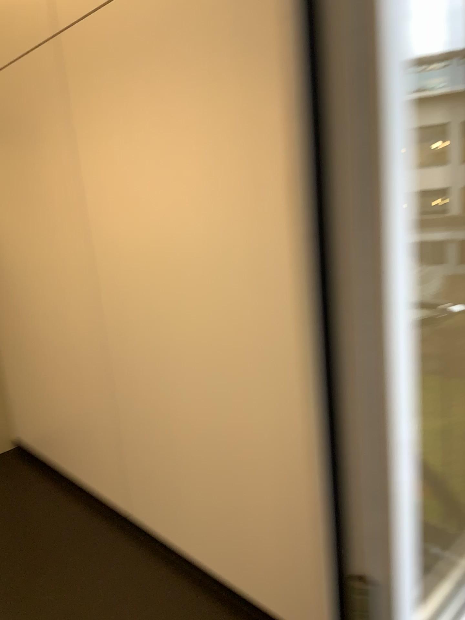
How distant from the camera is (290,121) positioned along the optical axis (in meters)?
1.13

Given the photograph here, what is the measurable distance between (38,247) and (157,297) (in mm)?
981

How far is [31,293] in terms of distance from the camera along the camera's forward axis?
2.75 meters

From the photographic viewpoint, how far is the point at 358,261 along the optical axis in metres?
0.43

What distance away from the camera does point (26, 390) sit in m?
3.13

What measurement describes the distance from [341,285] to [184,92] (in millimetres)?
1296

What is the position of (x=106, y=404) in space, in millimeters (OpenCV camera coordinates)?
(-574, 466, 2375)

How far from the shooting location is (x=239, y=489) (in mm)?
1775

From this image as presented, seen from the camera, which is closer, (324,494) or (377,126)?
(377,126)

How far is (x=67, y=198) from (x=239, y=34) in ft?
3.81

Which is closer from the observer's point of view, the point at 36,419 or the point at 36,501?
the point at 36,501

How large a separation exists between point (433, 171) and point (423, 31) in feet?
0.86

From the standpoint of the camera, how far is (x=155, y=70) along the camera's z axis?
1.62m

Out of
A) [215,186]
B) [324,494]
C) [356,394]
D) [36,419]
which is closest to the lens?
[356,394]

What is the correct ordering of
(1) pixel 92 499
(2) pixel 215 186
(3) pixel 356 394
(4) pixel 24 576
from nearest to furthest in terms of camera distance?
(3) pixel 356 394
(2) pixel 215 186
(4) pixel 24 576
(1) pixel 92 499

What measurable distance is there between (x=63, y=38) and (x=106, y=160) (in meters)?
0.51

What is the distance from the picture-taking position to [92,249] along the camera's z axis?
2152 millimetres

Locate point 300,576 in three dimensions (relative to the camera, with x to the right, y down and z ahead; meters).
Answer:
(0.22, 0.87, 1.64)

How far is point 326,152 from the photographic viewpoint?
43 centimetres

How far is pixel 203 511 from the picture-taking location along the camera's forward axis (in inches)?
77.4

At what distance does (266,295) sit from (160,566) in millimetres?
1369

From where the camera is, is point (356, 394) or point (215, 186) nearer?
point (356, 394)

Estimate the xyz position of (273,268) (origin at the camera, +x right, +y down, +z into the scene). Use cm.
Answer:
(12, -9, 141)
